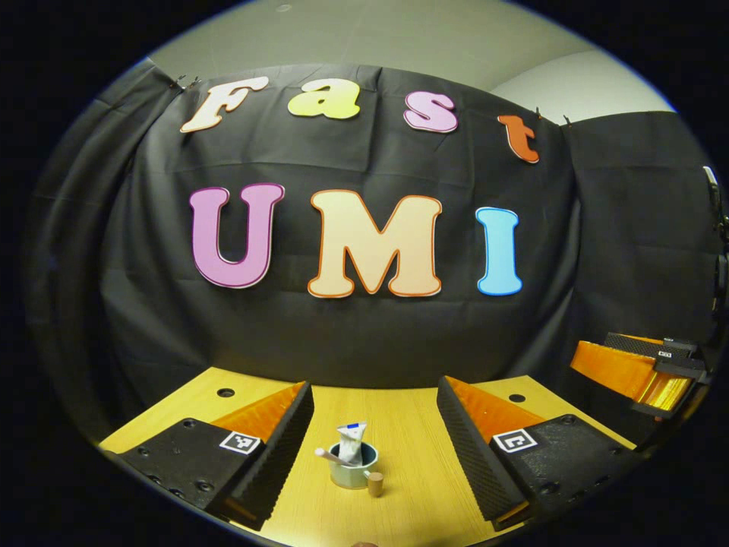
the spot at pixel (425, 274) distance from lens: 24 in.
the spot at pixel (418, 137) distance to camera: 24 in.
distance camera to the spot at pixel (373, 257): 24 in.
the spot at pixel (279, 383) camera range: 25 in.
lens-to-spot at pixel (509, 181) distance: 24 in.
